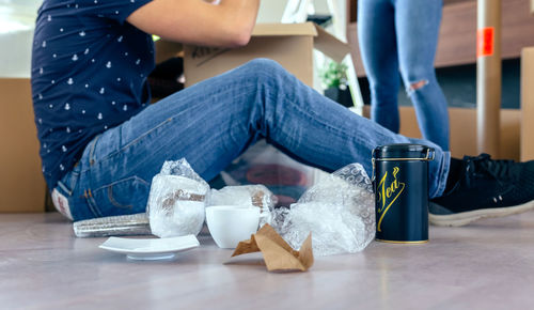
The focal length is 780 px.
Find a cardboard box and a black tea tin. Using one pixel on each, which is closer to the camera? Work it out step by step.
Cardboard box: at (261, 46), depth ≈ 193.6 cm
Black tea tin: at (402, 192), depth ≈ 135.5 cm
Compare the depths: 135.5 < 193.6
Answer: black tea tin
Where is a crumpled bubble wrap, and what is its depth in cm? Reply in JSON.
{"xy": [331, 214], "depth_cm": 136.0}
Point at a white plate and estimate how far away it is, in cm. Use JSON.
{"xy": [151, 247], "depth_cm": 130.0}
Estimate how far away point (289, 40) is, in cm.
192.8
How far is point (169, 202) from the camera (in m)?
1.45
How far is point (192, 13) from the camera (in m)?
1.58
